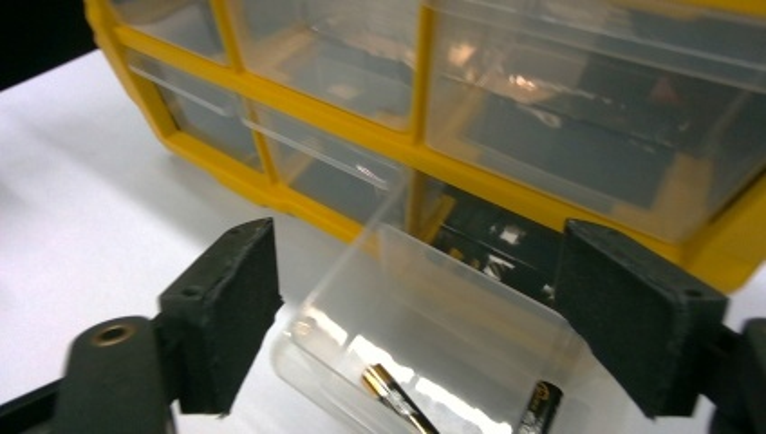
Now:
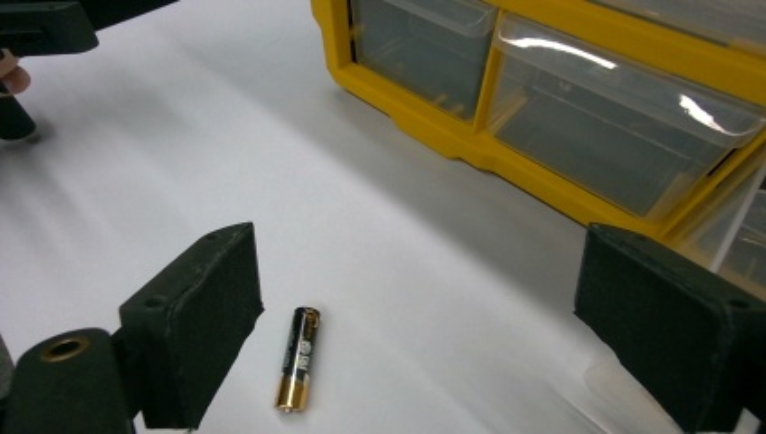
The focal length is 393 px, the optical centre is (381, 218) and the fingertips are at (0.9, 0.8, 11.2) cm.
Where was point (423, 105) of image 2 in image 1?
[233, 163]
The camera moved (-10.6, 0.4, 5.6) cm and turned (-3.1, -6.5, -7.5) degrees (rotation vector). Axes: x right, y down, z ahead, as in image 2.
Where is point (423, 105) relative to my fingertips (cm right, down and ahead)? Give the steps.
Match in image 1: (233, 163)
Lens distortion: small
Corrected for the turn = (233, 163) rotated by (3.1, 6.5, 7.5) degrees = (290, 128)
Parallax in x = 290 - 423 = -133 px
Pixels from centre = 290 - 381 = -91 px
Depth = (focal length * move right - pixels from centre * move ahead) / parallax = (393 * (-10.6) - (-91) * 5.6) / (-133) = (-4165.8 - (-509.6)) / (-133) = -3656.2 / (-133) = 27.5 cm
Right of the camera = (x - centre x) * depth / focal length = (423 - 381) * 27.5 / 393 = 2.9 cm
Down from the camera = (y - centre y) * depth / focal length = (105 - 218) * 27.5 / 393 = -7.9 cm
From the fingertips = (right, down, depth) - fingertips = (2.9, -7.9, 27.5) - (0.9, 0.8, 11.2) = (2.0, -8.7, 16.3) cm
Would closing now pinch that exact spot? no
